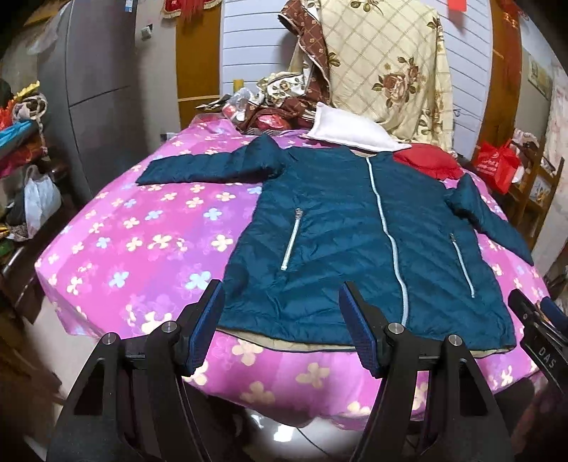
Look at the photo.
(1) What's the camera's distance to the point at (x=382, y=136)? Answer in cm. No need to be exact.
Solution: Roughly 78 cm from the viewpoint.
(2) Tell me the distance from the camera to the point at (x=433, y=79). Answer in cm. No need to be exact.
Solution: About 71 cm from the camera.
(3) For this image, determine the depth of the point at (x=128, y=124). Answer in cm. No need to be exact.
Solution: Looks like 110 cm.
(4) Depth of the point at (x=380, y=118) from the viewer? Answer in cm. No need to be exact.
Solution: About 96 cm from the camera.
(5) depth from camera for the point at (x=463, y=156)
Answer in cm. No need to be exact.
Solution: Maybe 105 cm.
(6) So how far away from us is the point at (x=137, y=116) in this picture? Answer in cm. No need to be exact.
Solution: It's roughly 117 cm from the lens.
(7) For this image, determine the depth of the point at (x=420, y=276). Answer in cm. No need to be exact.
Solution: 29 cm.
